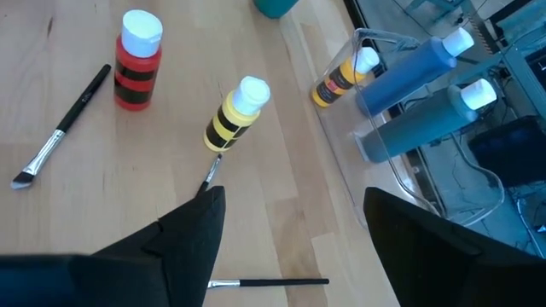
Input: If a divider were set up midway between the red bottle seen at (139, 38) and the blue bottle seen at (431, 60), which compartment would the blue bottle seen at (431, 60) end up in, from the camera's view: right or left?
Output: right
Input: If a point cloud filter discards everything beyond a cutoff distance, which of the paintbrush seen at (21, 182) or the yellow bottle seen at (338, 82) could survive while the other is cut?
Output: the paintbrush
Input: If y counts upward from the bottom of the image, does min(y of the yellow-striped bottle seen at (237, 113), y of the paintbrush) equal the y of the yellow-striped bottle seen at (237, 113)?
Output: no
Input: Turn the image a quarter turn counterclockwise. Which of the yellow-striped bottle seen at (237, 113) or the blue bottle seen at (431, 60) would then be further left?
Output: the blue bottle
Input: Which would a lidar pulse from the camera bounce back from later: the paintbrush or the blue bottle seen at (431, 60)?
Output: the blue bottle
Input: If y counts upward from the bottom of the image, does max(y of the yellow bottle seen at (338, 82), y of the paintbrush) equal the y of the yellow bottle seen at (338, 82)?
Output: yes
